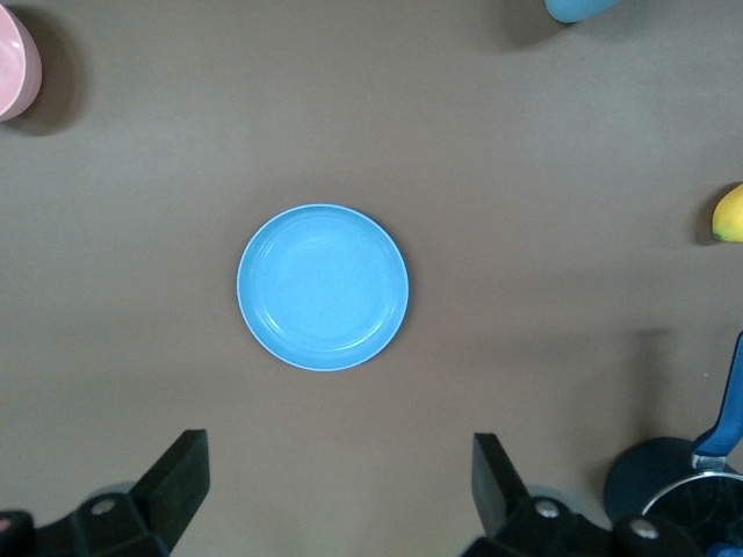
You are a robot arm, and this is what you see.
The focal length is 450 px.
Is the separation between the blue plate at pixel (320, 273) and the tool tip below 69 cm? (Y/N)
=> Y
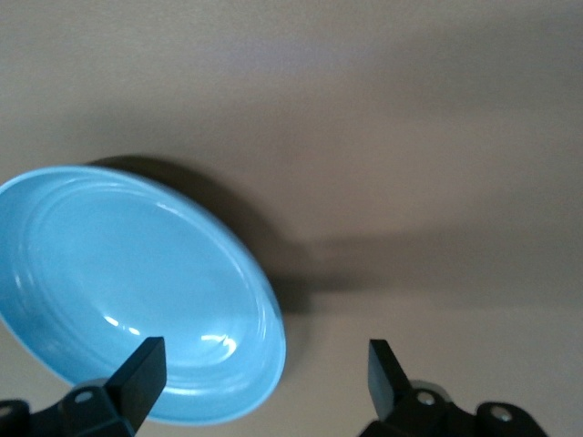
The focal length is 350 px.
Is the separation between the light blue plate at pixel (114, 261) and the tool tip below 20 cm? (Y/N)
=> Y
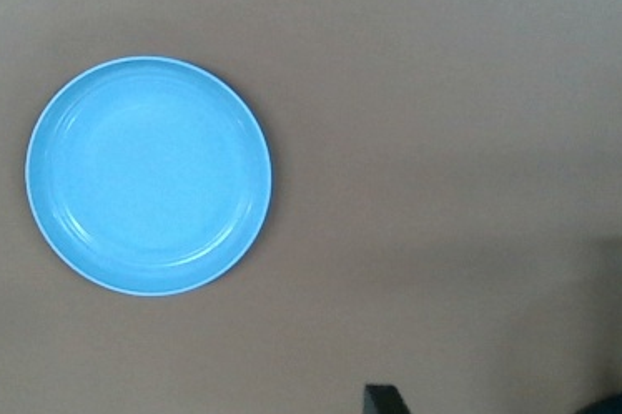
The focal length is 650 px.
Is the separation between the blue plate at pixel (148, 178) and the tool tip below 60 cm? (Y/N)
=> Y
